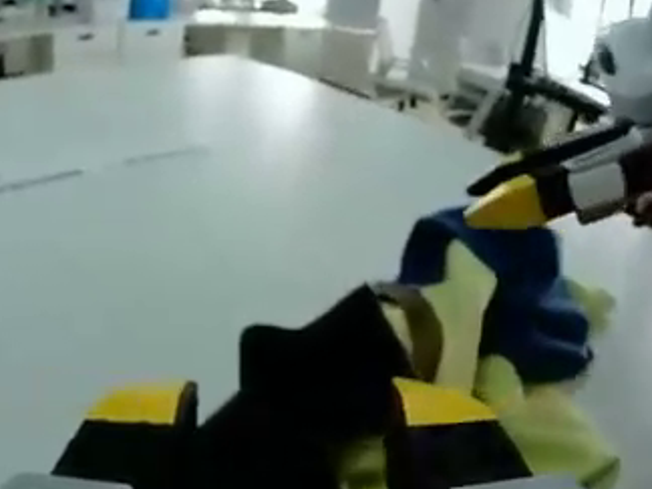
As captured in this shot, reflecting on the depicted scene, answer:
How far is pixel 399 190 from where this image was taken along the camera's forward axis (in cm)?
47.9

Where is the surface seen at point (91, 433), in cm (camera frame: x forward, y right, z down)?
(7.5, -4.9, 4.2)

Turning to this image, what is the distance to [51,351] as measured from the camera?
0.679 ft

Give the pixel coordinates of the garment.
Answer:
(510, 316)

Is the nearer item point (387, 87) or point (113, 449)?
point (113, 449)

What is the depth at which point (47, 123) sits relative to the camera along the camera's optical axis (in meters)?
0.497

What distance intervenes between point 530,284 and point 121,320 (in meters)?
0.269

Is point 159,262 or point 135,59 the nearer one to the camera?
point 159,262

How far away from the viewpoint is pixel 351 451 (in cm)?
17.2

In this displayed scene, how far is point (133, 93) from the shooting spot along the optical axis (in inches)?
26.11

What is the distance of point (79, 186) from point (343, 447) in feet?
1.157

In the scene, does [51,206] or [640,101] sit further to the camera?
[51,206]

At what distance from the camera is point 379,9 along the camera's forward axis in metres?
3.687

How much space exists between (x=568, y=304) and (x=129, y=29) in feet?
7.731

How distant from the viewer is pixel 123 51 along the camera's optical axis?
1.938m

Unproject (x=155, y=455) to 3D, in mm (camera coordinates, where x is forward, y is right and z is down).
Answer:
(73, -33, 43)

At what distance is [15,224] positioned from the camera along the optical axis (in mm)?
296

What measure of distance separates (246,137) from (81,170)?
0.743 feet
